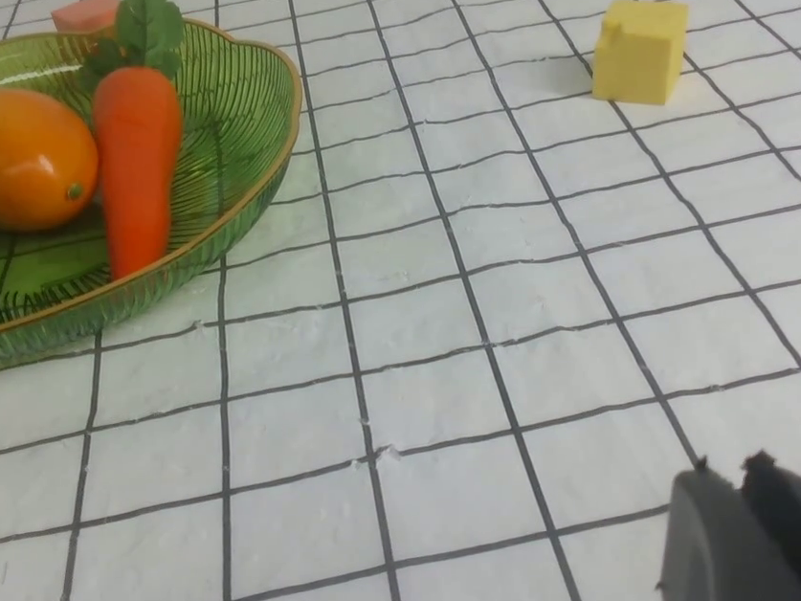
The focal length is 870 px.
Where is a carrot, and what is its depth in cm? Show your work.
Pixel: (133, 211)
Edges: (93, 122), (182, 122)
Size in the image = 182 − 93 = 89 px
True size ≈ 3.8 cm
Depth = focal length × true size ÷ size in the image = 870 × 3.8 ÷ 89 = 37.1 cm
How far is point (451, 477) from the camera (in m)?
0.27
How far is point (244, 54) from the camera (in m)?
0.42
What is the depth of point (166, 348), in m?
0.33
